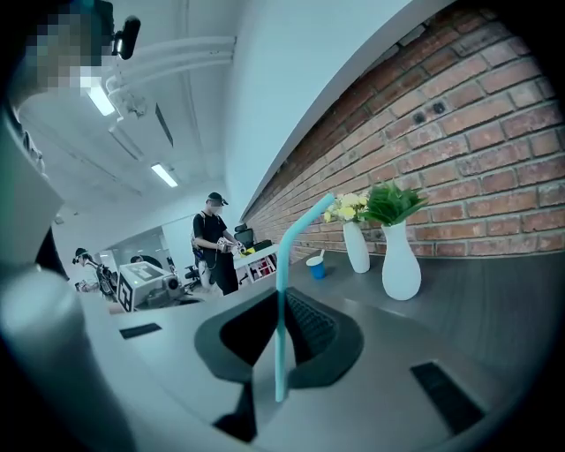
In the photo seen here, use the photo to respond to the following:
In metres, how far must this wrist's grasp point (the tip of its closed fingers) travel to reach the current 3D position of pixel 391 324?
0.32

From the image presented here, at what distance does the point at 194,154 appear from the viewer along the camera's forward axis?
260.9cm

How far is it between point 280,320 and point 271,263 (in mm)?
1461

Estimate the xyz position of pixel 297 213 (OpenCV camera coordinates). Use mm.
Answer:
(117, -83, 1069)

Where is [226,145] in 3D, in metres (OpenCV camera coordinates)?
(-1.024, -1.432, 2.133)

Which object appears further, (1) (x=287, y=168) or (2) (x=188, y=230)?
(2) (x=188, y=230)

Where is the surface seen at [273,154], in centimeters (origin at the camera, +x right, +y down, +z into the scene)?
(-6.0, -44.9, 80.4)

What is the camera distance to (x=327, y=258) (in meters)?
0.73

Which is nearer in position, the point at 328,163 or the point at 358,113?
the point at 358,113

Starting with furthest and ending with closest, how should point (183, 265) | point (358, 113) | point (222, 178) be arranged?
1. point (222, 178)
2. point (183, 265)
3. point (358, 113)

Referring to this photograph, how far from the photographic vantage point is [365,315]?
0.27m

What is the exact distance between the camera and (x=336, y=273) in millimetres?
540

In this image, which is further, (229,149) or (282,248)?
(229,149)

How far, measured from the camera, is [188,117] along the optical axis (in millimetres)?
1649

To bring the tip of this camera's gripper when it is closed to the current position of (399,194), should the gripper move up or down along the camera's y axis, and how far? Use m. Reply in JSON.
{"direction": "up", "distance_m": 0.111}

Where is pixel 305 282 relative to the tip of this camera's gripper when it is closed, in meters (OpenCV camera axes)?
(0.109, 0.212, 0.465)

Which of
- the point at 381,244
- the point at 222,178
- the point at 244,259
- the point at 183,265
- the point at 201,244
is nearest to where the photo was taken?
the point at 381,244

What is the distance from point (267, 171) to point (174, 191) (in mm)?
4133

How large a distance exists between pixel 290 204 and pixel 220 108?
2.16 meters

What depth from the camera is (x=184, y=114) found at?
153.9 centimetres

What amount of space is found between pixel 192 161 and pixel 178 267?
9.960 ft

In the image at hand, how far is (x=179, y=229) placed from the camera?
3.43 metres

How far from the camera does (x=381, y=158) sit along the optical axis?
39.1cm

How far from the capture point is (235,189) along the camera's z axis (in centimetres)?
259.9

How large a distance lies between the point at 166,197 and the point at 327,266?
4.81 metres

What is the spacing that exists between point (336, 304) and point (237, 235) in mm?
2927

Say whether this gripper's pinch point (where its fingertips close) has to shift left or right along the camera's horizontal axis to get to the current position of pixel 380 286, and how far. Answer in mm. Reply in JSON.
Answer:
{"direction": "right", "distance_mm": 314}
